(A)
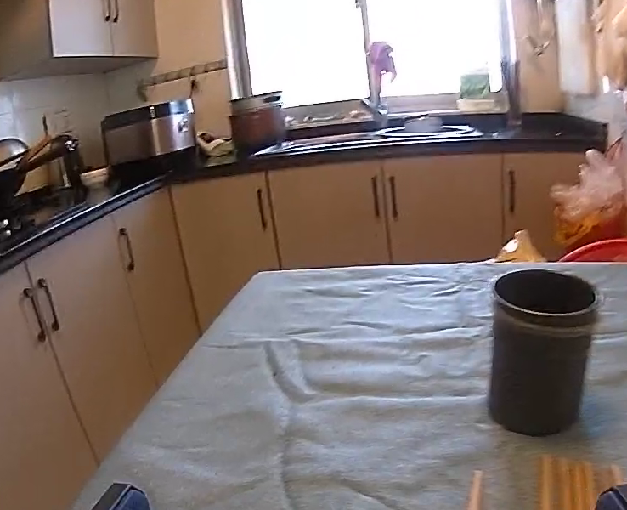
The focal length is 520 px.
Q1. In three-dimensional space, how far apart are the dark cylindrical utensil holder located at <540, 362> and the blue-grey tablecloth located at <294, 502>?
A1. approximately 18.8 cm

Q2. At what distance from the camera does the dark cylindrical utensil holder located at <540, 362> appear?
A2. approximately 31.7 cm

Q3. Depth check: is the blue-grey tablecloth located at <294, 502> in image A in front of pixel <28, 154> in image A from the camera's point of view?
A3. yep

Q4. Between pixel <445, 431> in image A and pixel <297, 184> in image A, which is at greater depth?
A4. pixel <297, 184> in image A

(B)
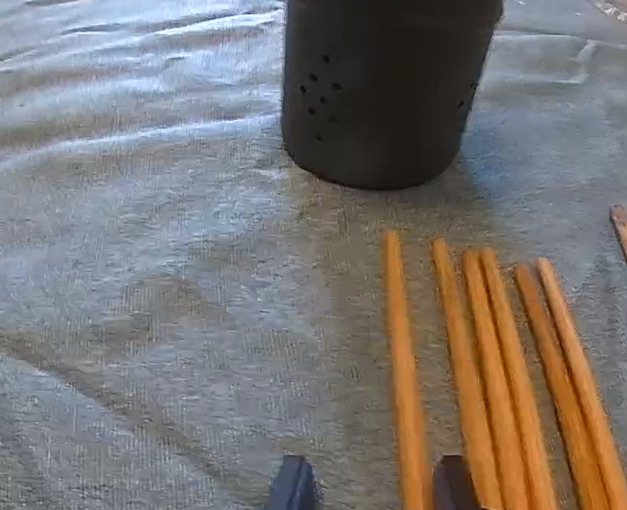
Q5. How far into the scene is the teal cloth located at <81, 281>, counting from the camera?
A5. approximately 16.4 cm

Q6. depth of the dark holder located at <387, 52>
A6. approximately 15.2 cm

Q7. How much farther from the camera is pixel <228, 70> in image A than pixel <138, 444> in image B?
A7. 199.9 cm

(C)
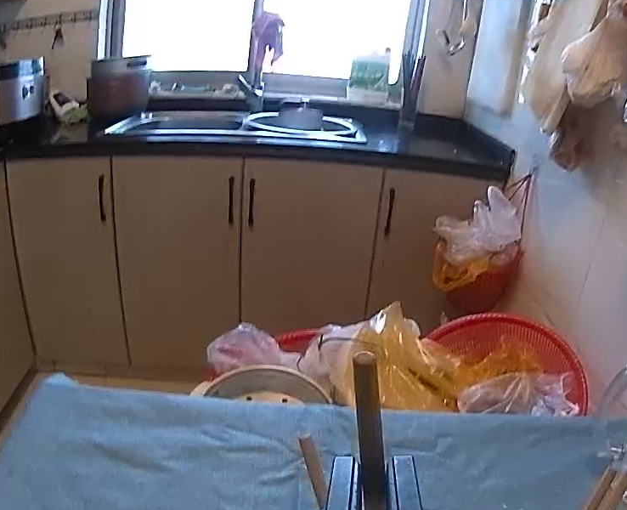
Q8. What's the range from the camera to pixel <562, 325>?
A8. approximately 97.5 cm

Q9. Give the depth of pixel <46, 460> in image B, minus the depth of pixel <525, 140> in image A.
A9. -134.3 cm

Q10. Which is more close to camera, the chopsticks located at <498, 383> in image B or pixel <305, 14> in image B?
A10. the chopsticks located at <498, 383> in image B

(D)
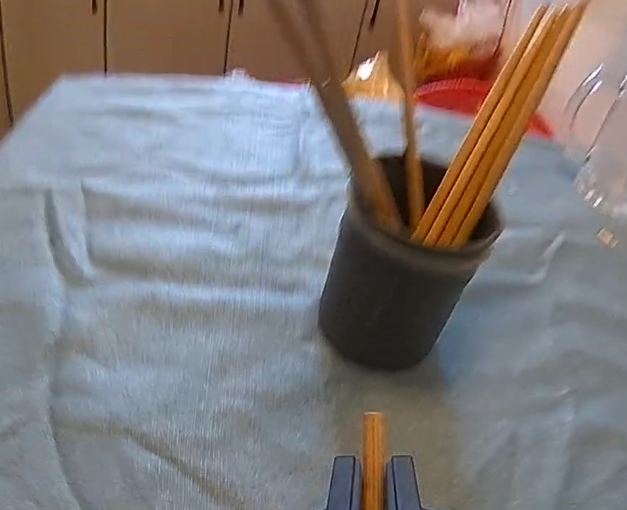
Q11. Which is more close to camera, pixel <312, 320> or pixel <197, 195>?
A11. pixel <312, 320>

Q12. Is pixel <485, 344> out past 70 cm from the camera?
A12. nope

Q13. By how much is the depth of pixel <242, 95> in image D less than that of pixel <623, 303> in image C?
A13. 22.7 cm

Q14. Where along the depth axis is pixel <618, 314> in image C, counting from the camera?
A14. approximately 77.8 cm

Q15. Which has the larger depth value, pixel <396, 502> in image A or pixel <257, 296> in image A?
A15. pixel <257, 296> in image A

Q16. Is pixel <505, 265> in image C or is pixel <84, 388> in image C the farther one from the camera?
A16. pixel <505, 265> in image C

